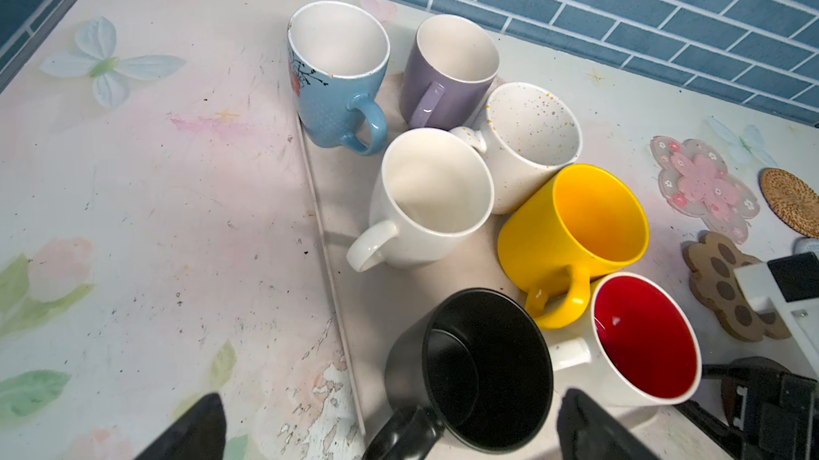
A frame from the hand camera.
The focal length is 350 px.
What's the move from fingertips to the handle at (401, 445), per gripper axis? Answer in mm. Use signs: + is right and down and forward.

+5, +116, +53

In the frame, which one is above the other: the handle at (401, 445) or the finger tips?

the finger tips

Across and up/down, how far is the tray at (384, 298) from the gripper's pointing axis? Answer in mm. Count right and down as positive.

-7, +125

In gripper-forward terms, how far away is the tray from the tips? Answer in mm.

171

